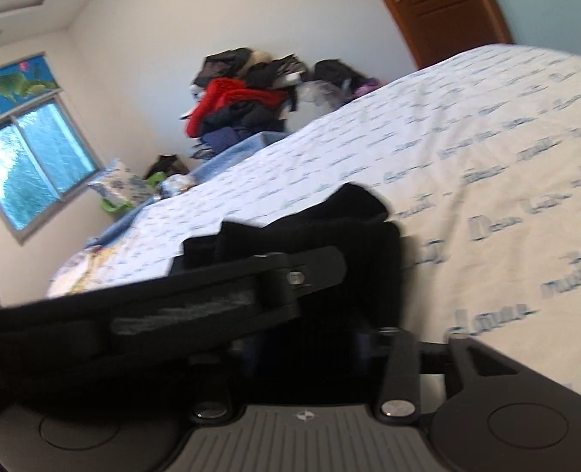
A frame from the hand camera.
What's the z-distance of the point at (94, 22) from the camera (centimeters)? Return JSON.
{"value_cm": 226.6}
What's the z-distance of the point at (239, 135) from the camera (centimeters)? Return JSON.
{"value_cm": 187.7}
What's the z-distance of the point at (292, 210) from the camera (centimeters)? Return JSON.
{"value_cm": 38.2}
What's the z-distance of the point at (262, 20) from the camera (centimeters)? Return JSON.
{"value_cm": 213.8}
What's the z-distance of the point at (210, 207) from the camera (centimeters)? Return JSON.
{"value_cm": 61.1}
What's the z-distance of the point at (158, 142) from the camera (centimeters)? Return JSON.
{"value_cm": 294.8}
